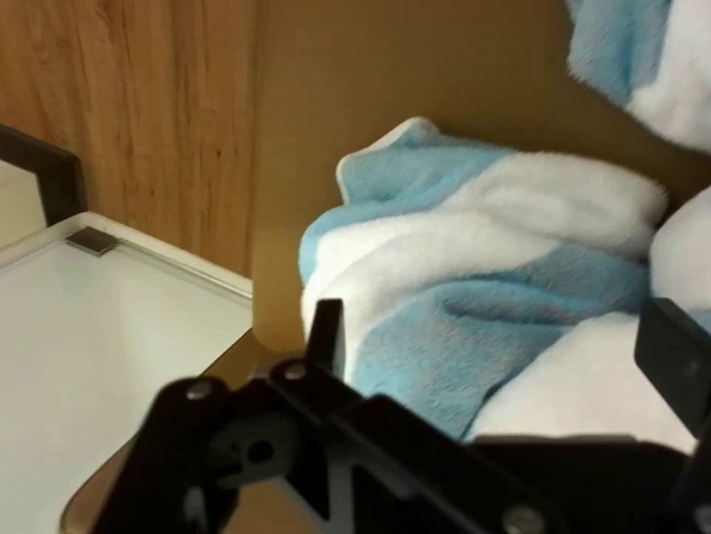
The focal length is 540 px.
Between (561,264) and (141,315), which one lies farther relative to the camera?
(141,315)

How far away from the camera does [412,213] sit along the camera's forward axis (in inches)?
11.34

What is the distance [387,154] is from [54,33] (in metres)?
1.122

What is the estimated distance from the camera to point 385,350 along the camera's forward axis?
0.842ft

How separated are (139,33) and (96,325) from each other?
1.917ft

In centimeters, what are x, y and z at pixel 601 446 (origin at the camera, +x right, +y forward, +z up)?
(4.3, 9.3, -3.2)

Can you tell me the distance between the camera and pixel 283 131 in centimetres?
42.0

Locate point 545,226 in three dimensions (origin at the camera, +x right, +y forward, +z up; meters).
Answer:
(0.100, 0.280, 0.021)

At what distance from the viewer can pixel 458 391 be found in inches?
9.77

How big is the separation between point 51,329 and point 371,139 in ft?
3.277

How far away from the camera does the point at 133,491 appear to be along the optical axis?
3.34 inches

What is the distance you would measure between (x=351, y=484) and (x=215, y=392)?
3.3cm

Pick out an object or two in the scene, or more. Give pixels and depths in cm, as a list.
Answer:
- striped towel (479,282): 27.1 cm

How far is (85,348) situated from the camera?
1.107 meters

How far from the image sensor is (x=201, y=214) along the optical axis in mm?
1222

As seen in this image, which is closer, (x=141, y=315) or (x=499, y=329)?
(x=499, y=329)

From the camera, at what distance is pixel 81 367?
1.072 m

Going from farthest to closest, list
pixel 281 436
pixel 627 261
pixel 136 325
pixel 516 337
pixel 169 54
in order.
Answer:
pixel 136 325 > pixel 169 54 > pixel 627 261 > pixel 516 337 > pixel 281 436
